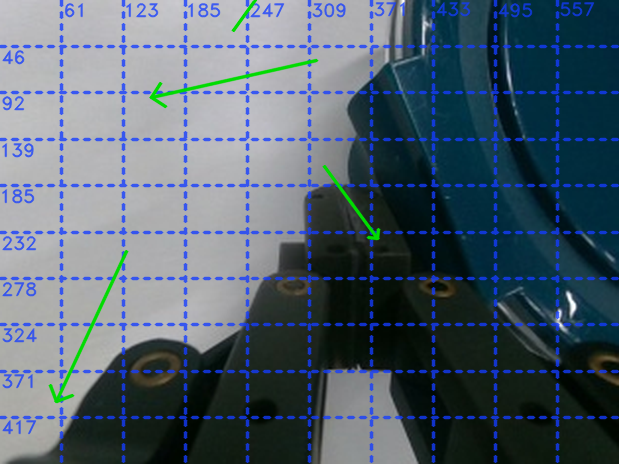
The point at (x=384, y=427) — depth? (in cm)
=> 13.6
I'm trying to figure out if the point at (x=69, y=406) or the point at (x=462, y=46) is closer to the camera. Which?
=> point at (x=462, y=46)
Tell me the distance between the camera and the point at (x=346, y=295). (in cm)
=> 8.6
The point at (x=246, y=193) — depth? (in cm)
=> 14.0
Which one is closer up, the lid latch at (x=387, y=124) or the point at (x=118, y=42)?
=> lid latch at (x=387, y=124)
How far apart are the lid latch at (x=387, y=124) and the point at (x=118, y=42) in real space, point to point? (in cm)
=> 9.8
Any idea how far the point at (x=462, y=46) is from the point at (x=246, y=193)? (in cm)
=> 7.7
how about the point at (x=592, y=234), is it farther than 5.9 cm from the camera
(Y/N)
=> Y
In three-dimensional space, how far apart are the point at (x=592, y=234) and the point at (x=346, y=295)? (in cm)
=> 5.9
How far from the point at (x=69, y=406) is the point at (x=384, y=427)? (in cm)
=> 9.3
